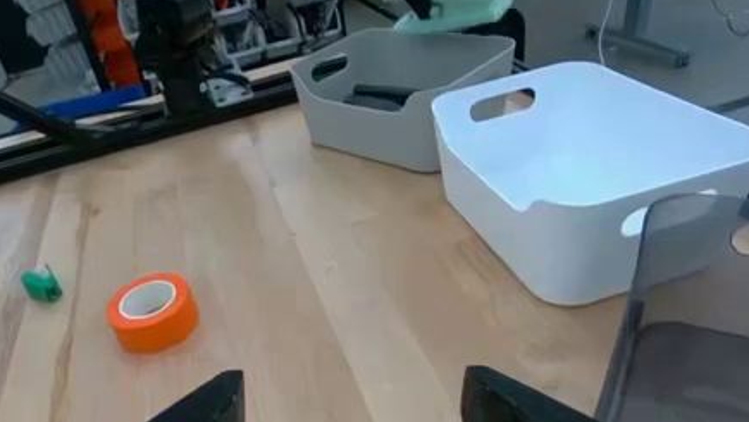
### Check the distance from my fingertips to the orange tape roll at pixel [152, 307]. (Unit: cm) A rough figure will do. Format: JSON
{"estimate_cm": 32}

### Estimate the left/right move needed to align the gripper with the white bin at pixel [558, 169]. (Unit: cm) A rough figure will do. Format: JSON Use signs: + is right.
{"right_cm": 21}

### From the tips of the fingers, how far forward along the approach axis is the white bin at pixel [558, 169]? (Unit: cm) A rough figure will do. Format: JSON
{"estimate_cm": 38}

